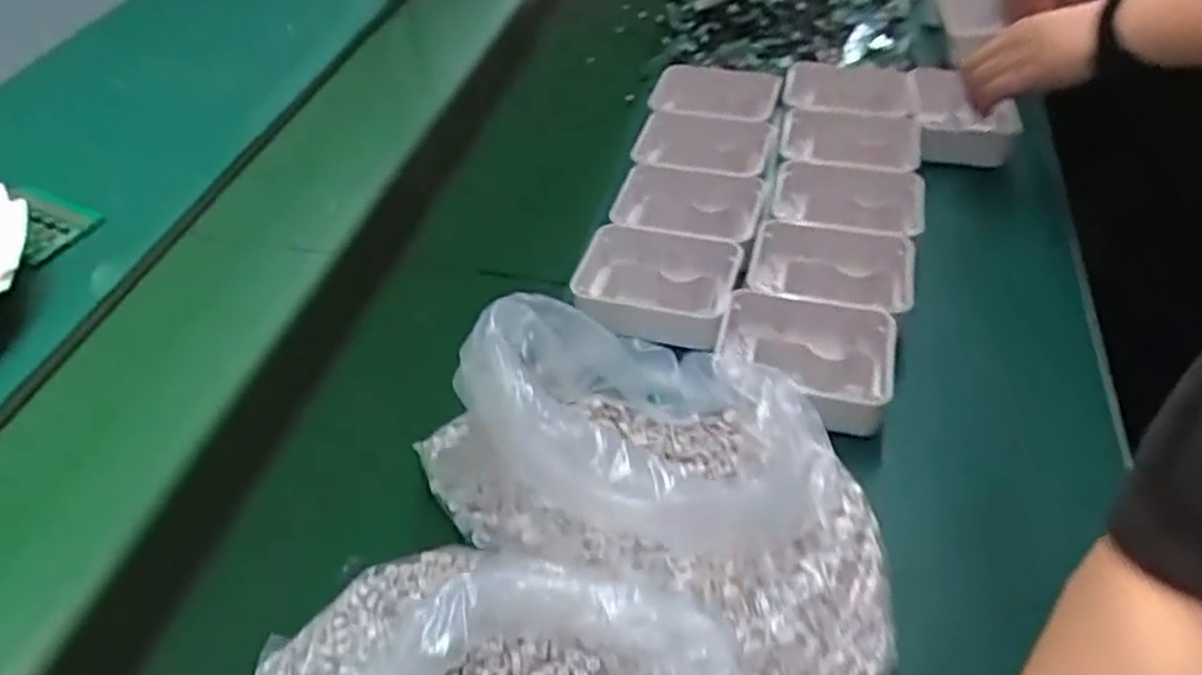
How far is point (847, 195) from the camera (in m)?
0.73
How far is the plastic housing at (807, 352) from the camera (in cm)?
62.1
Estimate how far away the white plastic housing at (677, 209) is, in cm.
74.9
